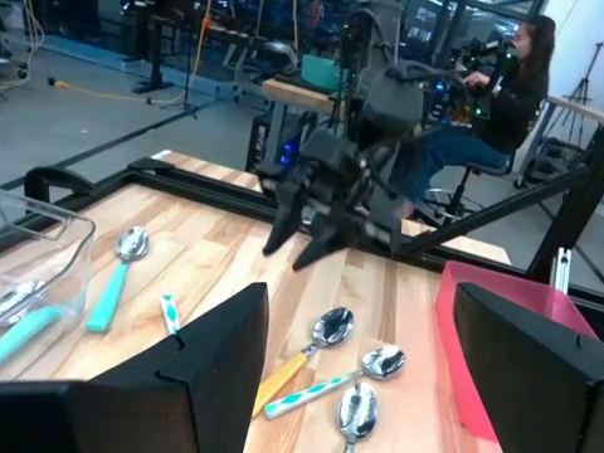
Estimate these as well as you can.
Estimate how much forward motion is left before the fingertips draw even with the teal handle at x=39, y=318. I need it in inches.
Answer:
About 9.7 inches along the axis.
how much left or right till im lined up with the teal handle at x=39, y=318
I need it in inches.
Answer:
Around 11.5 inches to the left.
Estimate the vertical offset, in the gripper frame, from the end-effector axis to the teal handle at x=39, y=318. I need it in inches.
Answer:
Nudge it 6.4 inches down.
